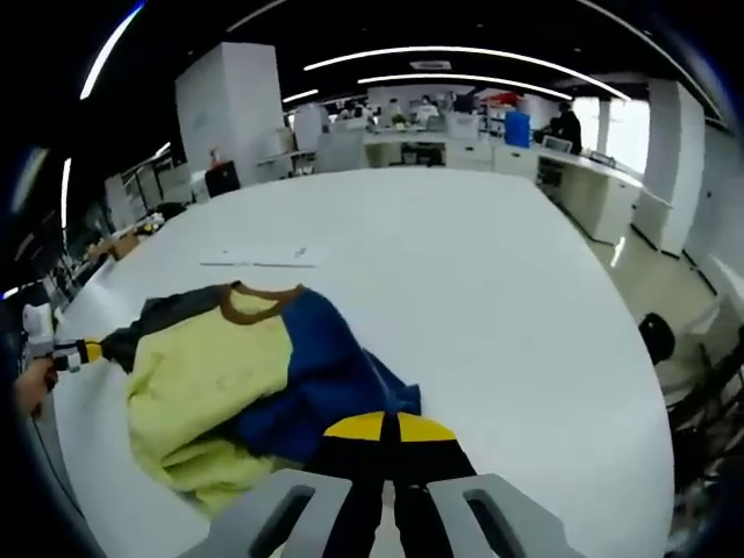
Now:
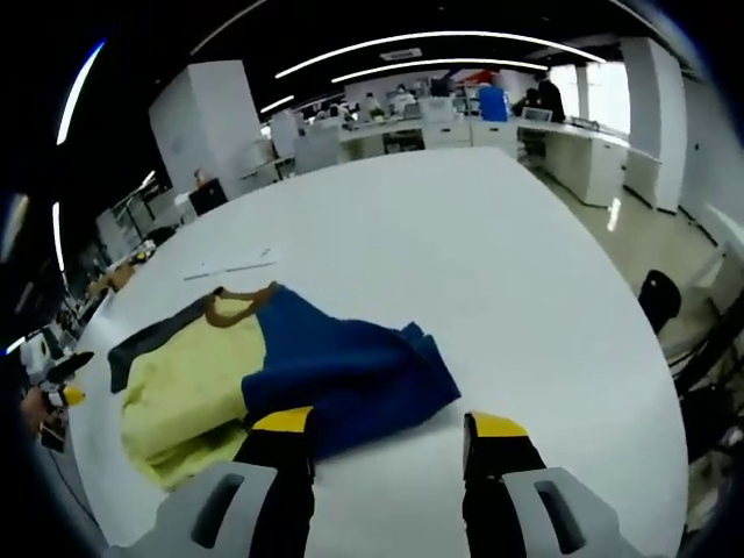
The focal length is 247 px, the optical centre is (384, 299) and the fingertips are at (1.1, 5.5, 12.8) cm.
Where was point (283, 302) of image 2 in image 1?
[309, 306]
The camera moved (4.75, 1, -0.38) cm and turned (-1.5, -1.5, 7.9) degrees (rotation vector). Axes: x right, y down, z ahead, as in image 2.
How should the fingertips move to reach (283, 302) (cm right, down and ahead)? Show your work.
Match in image 1: (309, 306)
Lens distortion: too large to triangulate
Estimated depth: about 24.7 cm
Right of the camera: about -10.8 cm
Down from the camera: about 0.3 cm
From the fingertips = (right, down, depth) - fingertips = (-10.8, 0.3, 24.7) - (1.1, 5.5, 12.8) = (-11.9, -5.2, 11.9) cm
Is that point where the fingertips would close? no
